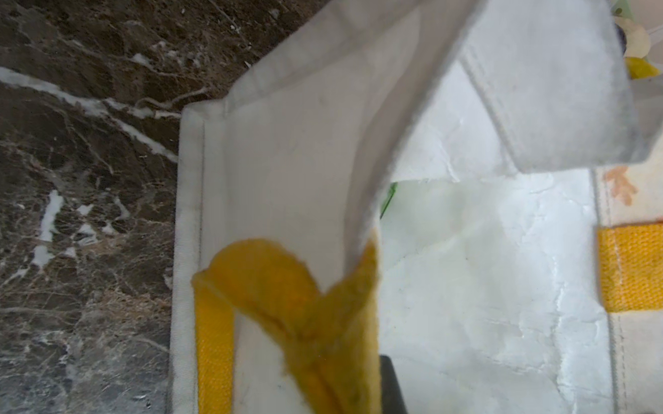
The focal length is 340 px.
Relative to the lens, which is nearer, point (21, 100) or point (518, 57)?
point (518, 57)

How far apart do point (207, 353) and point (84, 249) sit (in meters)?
0.09

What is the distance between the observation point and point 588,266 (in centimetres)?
17.6

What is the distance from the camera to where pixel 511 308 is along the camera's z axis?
0.686 ft

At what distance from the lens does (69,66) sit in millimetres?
210

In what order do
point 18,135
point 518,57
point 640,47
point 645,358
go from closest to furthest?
point 518,57, point 645,358, point 18,135, point 640,47

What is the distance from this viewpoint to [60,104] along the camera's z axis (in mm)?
208

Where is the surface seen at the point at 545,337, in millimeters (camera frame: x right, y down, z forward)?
(131, 74, 197)

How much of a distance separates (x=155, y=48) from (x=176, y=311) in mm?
162

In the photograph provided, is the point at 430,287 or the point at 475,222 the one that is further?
the point at 430,287

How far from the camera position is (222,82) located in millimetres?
249

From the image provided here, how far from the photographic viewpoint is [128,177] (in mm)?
221

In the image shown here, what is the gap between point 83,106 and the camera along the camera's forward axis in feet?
0.70

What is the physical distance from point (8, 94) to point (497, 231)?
290 millimetres

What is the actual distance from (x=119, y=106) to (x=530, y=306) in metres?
0.28

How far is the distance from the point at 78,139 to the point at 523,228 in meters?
0.27

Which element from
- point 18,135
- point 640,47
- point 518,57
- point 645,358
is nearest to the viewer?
point 518,57

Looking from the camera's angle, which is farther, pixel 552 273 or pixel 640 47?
pixel 640 47

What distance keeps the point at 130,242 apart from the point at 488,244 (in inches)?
8.80

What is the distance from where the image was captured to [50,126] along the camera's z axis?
8.08 inches

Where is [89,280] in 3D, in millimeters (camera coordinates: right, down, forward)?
(-138, 39, 210)

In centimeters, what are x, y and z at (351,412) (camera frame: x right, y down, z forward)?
(0.5, 3.9, 7.1)

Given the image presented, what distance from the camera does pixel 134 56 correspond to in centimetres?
22.5
